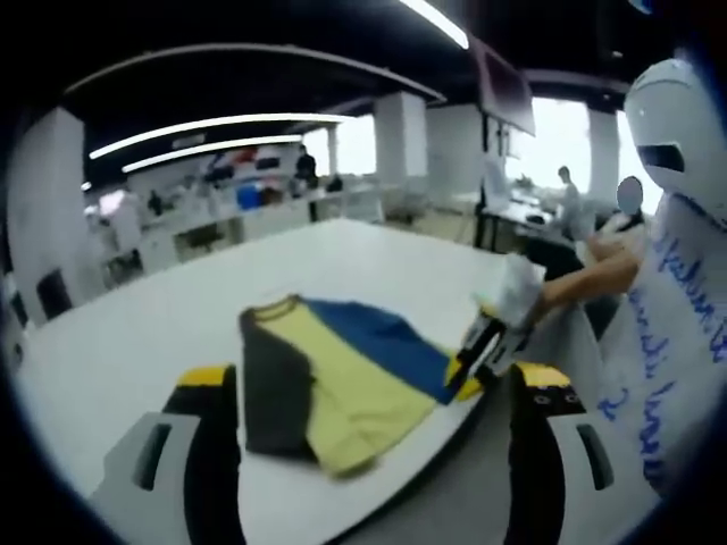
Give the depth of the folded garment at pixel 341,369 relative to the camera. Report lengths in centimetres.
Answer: About 37.9 centimetres.
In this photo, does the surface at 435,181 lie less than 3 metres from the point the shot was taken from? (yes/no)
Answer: no
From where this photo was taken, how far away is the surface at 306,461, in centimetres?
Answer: 22.2 centimetres, roughly.
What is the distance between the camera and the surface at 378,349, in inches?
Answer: I'd say 16.6 inches.
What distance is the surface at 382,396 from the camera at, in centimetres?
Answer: About 32.5 centimetres.
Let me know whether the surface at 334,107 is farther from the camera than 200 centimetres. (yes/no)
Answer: yes
